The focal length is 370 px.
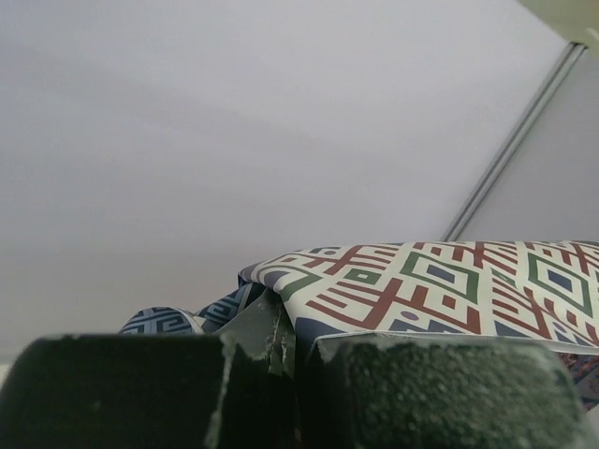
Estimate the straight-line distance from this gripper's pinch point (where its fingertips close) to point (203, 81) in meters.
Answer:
0.507

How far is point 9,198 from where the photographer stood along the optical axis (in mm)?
554

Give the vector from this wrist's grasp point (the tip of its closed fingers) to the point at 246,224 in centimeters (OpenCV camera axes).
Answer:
(-10.8, -2.7, 59.3)

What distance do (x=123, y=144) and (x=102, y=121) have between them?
4.4cm

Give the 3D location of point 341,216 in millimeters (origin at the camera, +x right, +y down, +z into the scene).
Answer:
(92, -26, 824)

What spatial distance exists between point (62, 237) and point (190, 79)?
1.123 feet

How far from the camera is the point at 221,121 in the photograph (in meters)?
0.611

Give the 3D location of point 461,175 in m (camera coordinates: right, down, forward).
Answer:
(0.399, -0.130, 0.900)

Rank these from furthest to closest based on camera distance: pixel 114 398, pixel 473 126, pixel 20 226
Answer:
pixel 473 126
pixel 20 226
pixel 114 398

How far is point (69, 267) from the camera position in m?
0.649

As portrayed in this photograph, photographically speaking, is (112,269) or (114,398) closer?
(114,398)

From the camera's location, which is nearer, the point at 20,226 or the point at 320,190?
the point at 20,226

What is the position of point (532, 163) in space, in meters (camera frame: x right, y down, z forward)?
(0.539, -0.151, 0.844)

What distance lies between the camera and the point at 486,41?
2.346 feet

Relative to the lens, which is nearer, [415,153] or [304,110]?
[304,110]

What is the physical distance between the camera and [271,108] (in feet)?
2.073

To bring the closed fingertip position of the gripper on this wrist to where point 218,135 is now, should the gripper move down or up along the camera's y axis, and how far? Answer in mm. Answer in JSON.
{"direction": "up", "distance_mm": 176}

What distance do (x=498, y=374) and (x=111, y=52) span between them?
0.605 m

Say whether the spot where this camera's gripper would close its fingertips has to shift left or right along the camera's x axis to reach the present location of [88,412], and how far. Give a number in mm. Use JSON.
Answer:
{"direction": "left", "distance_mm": 17}

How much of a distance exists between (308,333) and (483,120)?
0.896 m

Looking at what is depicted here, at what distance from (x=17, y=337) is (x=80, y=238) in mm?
247

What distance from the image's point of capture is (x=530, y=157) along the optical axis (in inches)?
33.32

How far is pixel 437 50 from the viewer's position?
68.5cm

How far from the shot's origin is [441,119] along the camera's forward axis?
77.9cm

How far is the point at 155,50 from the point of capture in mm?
521

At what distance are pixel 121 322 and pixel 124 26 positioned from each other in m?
0.552

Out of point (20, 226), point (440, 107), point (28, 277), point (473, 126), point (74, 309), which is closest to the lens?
point (20, 226)
